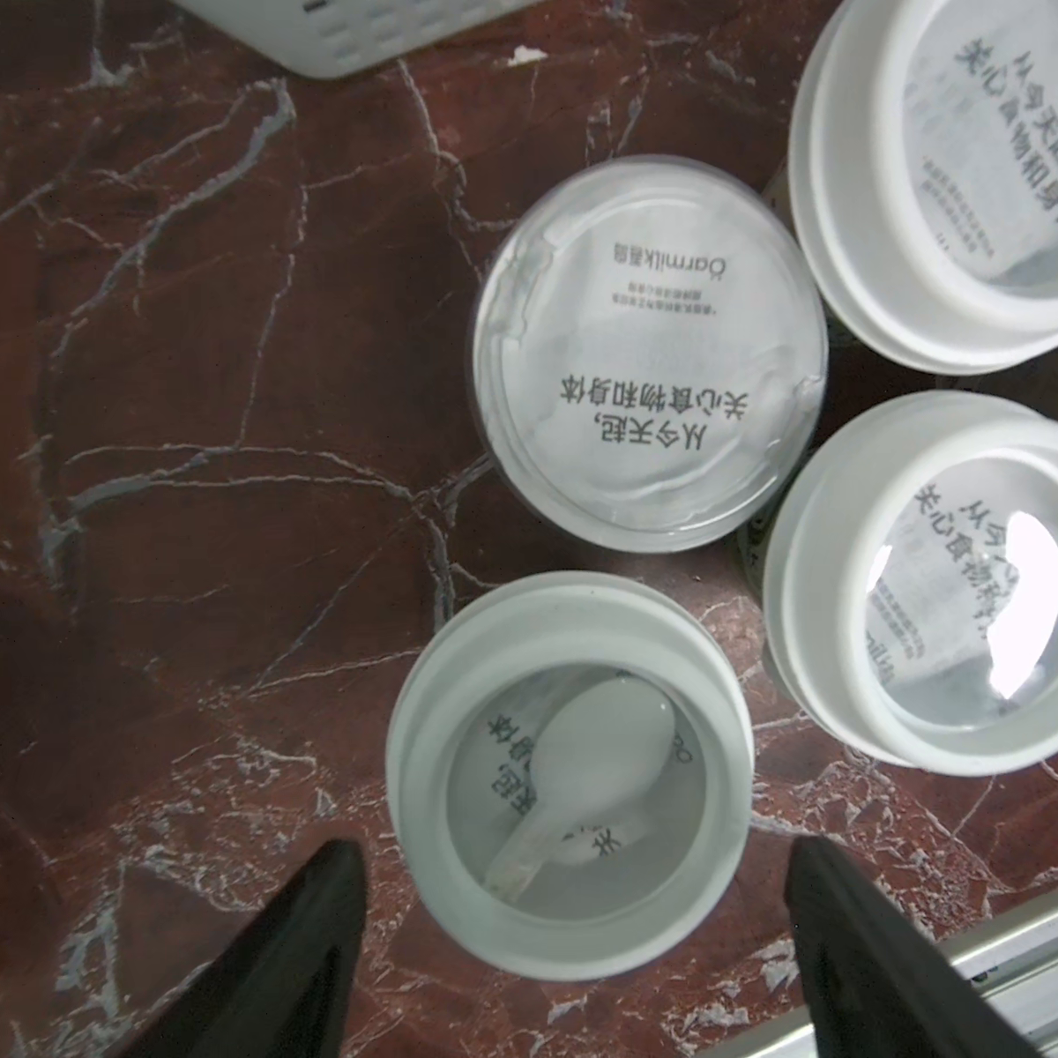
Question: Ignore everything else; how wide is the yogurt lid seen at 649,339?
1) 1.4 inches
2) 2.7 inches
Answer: 2

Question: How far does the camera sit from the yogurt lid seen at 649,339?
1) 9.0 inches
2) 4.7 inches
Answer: 2

